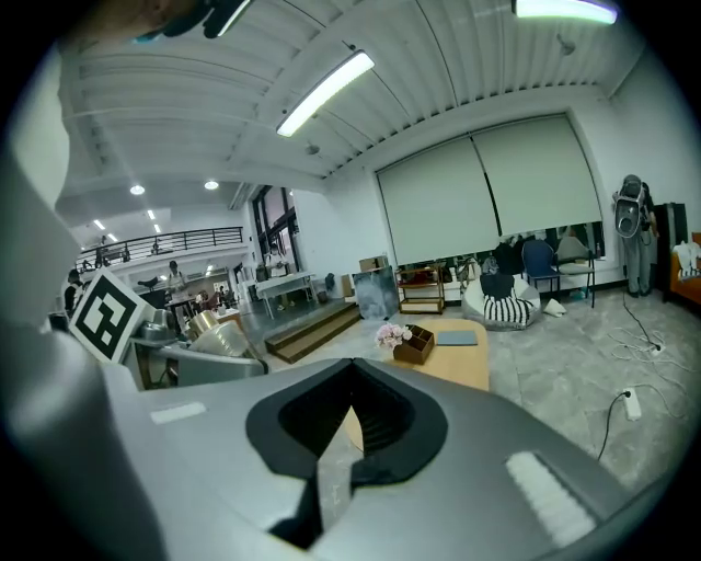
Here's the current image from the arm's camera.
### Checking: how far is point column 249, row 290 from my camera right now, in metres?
The camera is 6.60 m from point column 249, row 290.

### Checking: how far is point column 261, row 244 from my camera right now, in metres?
The camera is 6.36 m from point column 261, row 244.

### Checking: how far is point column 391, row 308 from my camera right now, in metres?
The camera is 2.51 m from point column 391, row 308.

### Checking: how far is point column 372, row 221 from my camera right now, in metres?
The camera is 2.76 m from point column 372, row 221.

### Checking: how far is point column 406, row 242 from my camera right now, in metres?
The camera is 2.63 m from point column 406, row 242.

